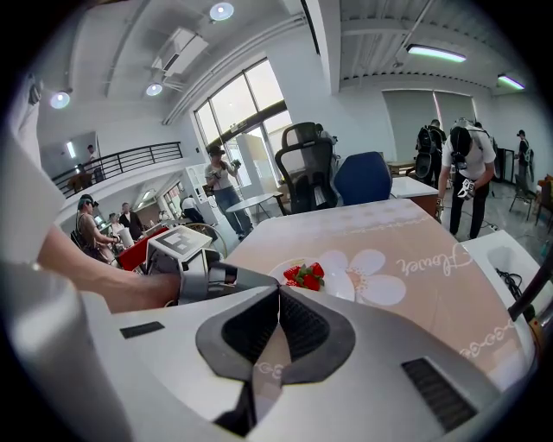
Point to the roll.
This photo doesn't show any roll.
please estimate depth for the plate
8.4 in
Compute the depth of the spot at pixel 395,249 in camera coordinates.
8.6 in
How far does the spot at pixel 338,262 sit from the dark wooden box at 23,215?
This photo doesn't show any dark wooden box.
